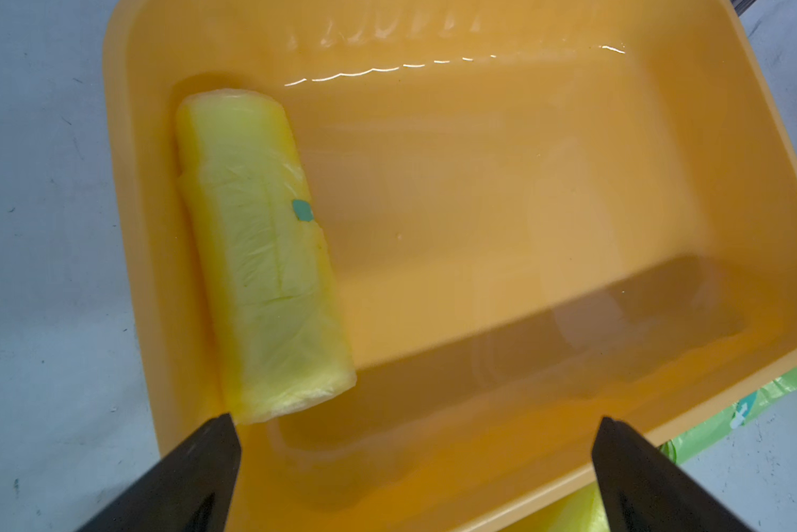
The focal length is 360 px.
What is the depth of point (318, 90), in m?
0.224
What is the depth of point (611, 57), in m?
0.283
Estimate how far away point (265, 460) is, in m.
0.176
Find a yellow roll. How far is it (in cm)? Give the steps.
Location: (283, 346)
Opposite edges: (224, 90), (294, 410)
Size in pixels = √((294 − 224)² + (410 − 90)²) = 328 px
Physical size ≈ 13.6 cm
Depth = focal length × physical size / size in pixels = 360 × 13.6 / 328 = 14.9 cm
